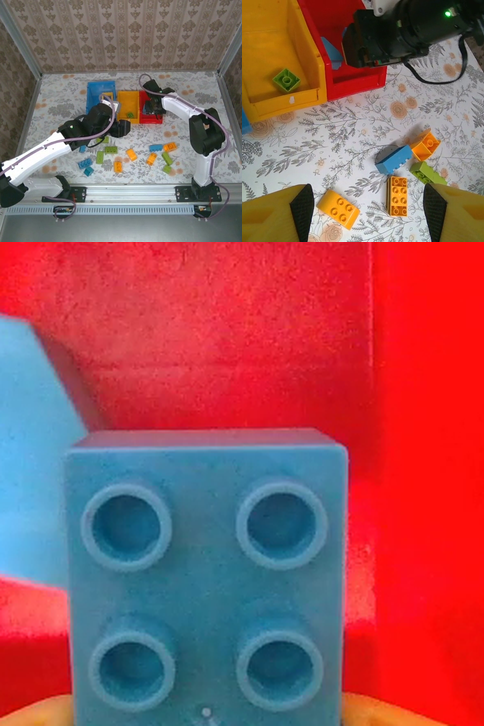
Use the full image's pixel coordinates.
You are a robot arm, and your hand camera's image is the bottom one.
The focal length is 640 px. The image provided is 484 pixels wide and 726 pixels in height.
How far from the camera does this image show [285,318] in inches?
5.78

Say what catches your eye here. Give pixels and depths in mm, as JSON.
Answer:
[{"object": "blue brick", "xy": [208, 649], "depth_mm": 72}]

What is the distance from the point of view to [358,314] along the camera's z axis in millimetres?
147

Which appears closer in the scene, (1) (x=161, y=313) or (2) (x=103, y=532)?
(2) (x=103, y=532)

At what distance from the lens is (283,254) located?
145 millimetres

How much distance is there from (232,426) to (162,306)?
0.104 ft

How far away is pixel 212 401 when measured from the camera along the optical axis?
0.486 ft

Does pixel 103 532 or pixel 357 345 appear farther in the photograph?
pixel 357 345

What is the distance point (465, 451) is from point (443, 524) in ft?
0.052

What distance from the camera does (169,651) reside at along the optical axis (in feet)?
0.226

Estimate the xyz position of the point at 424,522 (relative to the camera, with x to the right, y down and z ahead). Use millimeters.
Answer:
(36, 8, 129)

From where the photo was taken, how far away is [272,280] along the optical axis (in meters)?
0.146

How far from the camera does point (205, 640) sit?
0.072 meters

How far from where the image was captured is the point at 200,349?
14.7 centimetres

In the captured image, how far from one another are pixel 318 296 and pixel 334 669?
9.8 centimetres

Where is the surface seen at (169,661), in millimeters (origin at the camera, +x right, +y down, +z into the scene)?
(-8, 19, 69)

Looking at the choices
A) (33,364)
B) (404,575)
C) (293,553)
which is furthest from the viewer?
(404,575)

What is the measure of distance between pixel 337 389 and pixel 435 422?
0.032 m
